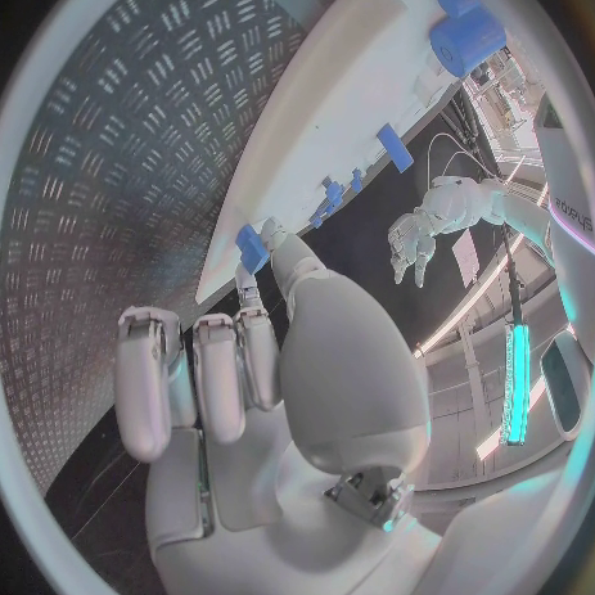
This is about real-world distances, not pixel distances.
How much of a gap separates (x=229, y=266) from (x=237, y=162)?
0.108 m

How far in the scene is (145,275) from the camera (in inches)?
2.91

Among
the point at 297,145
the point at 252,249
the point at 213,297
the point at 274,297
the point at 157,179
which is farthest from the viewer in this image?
the point at 274,297

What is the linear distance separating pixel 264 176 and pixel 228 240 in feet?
0.177

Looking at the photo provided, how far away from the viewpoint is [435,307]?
1.055 metres

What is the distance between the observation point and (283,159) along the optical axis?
0.078 m

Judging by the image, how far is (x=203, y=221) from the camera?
0.291 ft

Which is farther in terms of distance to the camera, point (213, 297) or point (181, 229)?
point (213, 297)

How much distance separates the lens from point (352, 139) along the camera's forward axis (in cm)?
10.5

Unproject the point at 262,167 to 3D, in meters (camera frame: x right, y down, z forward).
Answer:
(-0.018, -0.053, 0.078)

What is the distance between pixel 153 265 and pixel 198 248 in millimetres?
34

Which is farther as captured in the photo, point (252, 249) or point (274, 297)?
point (274, 297)

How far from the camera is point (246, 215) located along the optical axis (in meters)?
0.110

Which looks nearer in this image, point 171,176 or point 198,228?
point 171,176

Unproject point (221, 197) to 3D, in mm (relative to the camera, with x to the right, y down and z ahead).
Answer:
(-42, -45, 86)

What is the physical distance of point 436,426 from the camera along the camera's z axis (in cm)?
180.3

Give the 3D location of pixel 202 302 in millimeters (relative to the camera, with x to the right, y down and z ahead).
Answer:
(-114, 5, 190)

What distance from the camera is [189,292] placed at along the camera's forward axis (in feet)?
0.455

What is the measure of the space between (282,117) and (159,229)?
0.221 ft

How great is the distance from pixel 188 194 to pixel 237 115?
0.035m

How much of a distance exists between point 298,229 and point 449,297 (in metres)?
1.343

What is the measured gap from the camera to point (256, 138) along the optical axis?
64 mm

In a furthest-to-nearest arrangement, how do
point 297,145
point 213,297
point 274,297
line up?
point 274,297
point 213,297
point 297,145
